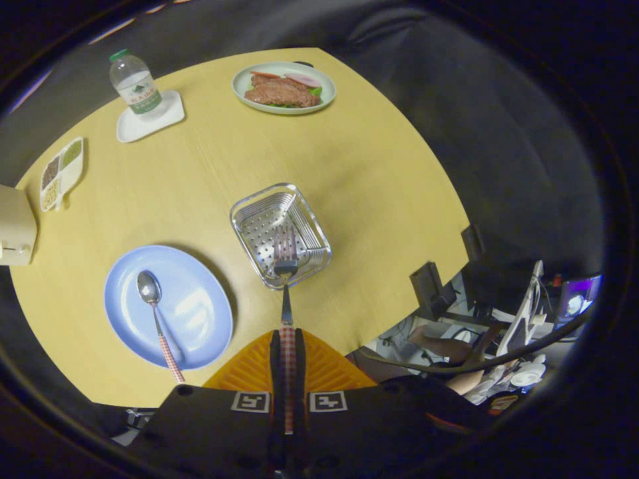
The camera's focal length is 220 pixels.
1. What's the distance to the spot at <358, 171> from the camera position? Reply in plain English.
The camera is separated from the spot at <358, 171> by 353mm.
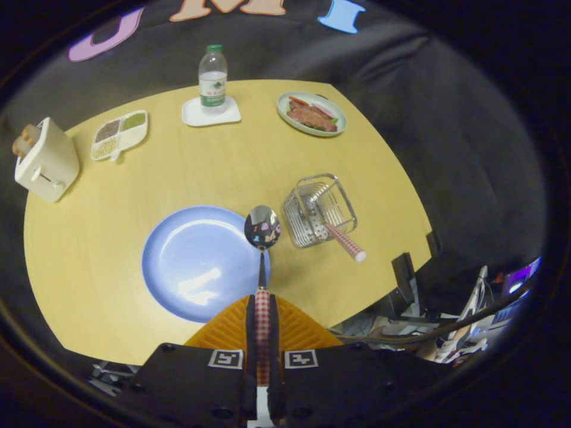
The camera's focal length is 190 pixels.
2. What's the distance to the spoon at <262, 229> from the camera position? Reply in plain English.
The camera is separated from the spoon at <262, 229> by 202mm.
